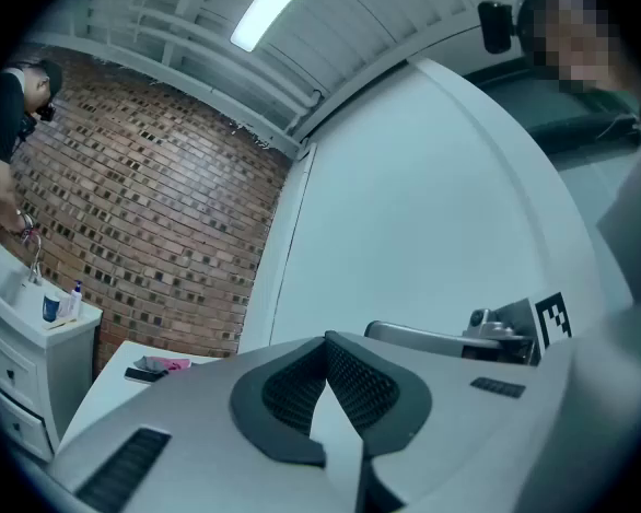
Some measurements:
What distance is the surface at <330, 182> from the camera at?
83.7cm.
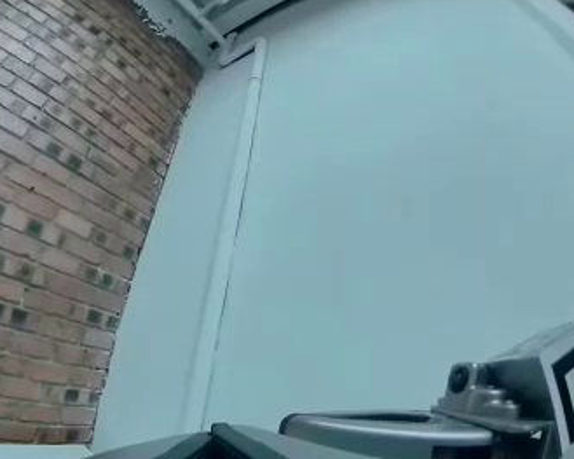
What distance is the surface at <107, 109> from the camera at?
77.4cm.
